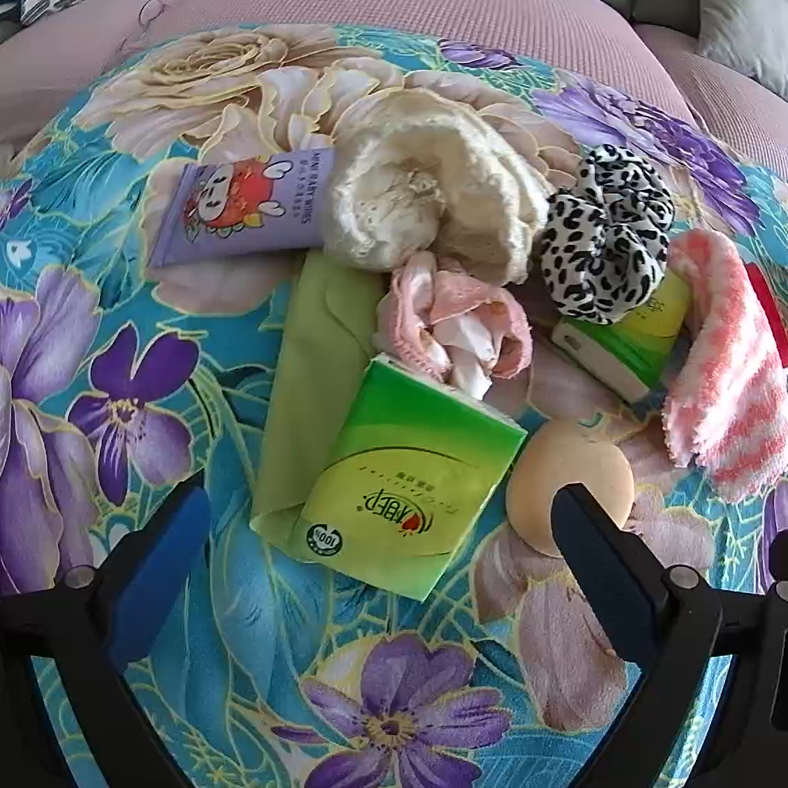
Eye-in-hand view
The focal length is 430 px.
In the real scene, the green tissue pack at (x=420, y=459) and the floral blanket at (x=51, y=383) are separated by 17 centimeters, point to point.
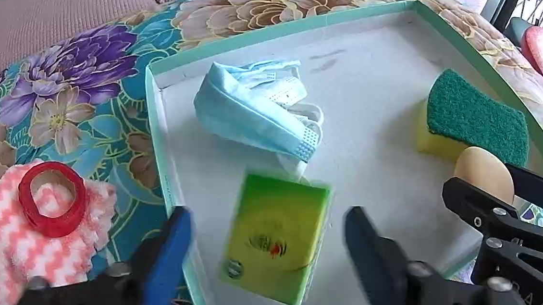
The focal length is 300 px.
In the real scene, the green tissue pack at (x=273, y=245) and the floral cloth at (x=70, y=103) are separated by 25 centimeters, point to point.
